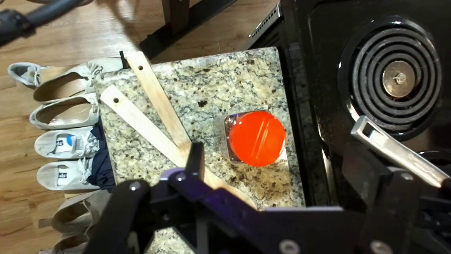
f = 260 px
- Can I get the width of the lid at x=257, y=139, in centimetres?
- 5.4 cm.
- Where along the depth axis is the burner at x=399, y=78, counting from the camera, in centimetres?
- 37.3 cm.
